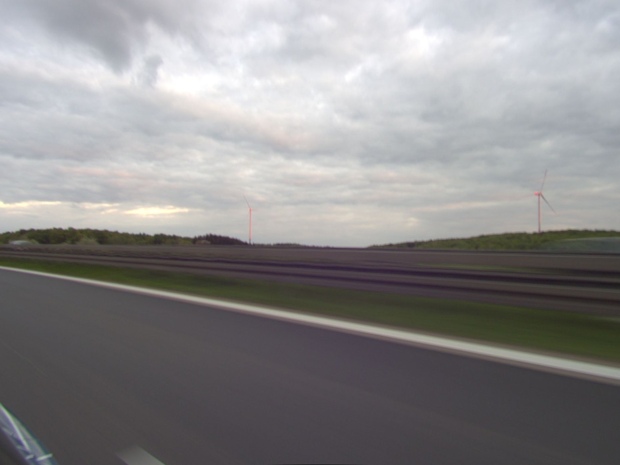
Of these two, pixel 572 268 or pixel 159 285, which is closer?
pixel 572 268

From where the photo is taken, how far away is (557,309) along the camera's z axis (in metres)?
5.02

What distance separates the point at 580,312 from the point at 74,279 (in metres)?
16.3

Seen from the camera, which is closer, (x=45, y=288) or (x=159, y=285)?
(x=159, y=285)

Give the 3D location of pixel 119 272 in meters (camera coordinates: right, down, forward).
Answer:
(-7.23, 1.49, 14.92)

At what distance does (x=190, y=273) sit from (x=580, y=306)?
9108mm

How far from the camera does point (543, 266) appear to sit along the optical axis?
5.32 m

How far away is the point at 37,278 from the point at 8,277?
2.24 metres

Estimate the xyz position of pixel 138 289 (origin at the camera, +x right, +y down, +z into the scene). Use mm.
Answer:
(-5007, 1615, 11461)

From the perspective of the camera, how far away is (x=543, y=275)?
725 cm

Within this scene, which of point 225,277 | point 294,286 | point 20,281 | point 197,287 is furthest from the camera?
point 20,281

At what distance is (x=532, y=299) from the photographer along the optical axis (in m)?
5.22

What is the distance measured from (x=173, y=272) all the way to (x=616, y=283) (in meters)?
10.5

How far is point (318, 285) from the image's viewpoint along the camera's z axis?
7740mm

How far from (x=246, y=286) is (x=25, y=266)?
1787cm

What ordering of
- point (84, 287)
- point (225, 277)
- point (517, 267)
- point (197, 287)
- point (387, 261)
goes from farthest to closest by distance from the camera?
1. point (84, 287)
2. point (197, 287)
3. point (225, 277)
4. point (387, 261)
5. point (517, 267)

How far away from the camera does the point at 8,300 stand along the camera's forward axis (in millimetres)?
9942

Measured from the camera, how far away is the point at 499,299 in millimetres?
5501

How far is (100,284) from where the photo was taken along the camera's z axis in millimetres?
12949

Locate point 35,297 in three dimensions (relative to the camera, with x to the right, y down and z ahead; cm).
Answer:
(-714, 165, 1028)

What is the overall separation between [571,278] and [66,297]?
11630mm

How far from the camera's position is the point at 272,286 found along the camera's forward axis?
9894 mm

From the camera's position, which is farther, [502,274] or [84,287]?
[84,287]
